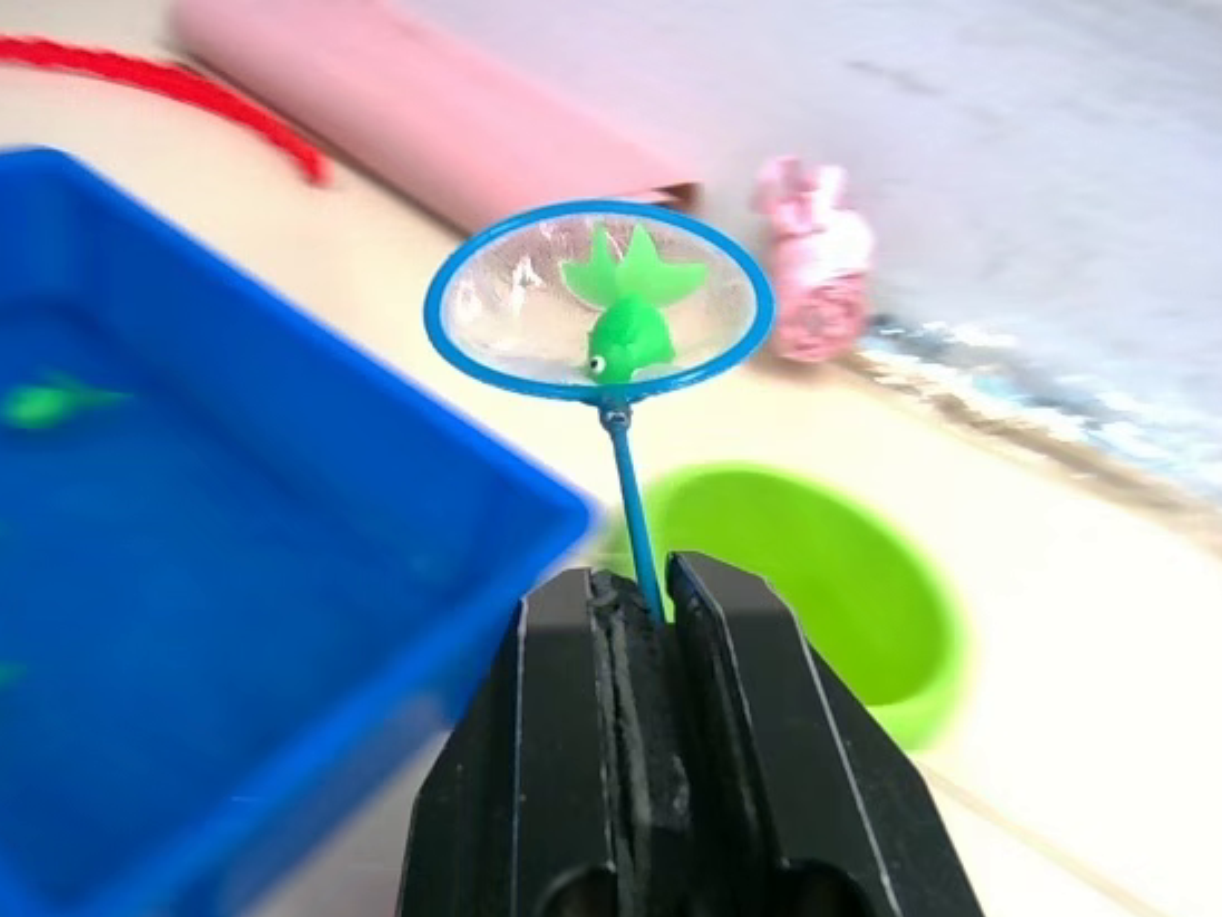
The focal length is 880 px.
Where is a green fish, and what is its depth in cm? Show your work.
Pixel: (629, 340)
Endpoints: (598, 307), (706, 280)
Size in the image = √((706 − 598)² + (307 − 280)²) = 111 px
Real size ≈ 2.2 cm
Depth = focal length × real size ÷ size in the image = 880 × 2.2 ÷ 111 = 17.4 cm
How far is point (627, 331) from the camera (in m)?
0.173
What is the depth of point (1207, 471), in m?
0.529
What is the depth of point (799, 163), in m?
0.573
